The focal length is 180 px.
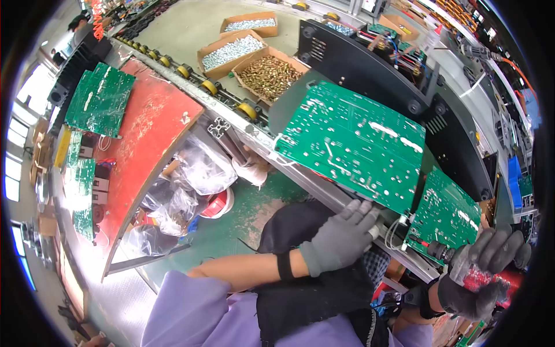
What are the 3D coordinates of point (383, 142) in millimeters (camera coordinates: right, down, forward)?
(169, -42, 238)

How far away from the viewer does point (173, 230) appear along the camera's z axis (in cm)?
58.3

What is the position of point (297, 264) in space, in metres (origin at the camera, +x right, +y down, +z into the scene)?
(0.036, 0.154, 0.254)

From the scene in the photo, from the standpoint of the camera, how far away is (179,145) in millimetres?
391

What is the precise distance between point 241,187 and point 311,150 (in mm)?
891

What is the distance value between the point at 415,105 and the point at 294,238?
36.9 centimetres

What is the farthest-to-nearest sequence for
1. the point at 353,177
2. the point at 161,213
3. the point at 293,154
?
the point at 161,213
the point at 293,154
the point at 353,177

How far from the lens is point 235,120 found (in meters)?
0.340

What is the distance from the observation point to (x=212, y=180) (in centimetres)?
57.8

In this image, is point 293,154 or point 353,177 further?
point 293,154

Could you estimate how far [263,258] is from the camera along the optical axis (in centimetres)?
26.6

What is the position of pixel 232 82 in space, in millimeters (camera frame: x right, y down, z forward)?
(-125, -256, 467)

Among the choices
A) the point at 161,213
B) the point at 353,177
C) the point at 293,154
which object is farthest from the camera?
the point at 161,213

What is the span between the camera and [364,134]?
24.7 cm

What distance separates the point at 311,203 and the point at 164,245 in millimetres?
691

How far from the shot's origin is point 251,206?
1.069 meters

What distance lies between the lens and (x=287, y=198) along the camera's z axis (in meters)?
1.056

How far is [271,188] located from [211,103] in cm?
77.7

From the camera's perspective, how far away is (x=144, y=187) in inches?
13.44

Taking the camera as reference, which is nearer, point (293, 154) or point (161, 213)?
point (293, 154)

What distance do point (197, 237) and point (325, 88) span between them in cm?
114.8

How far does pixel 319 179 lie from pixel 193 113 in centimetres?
31.1
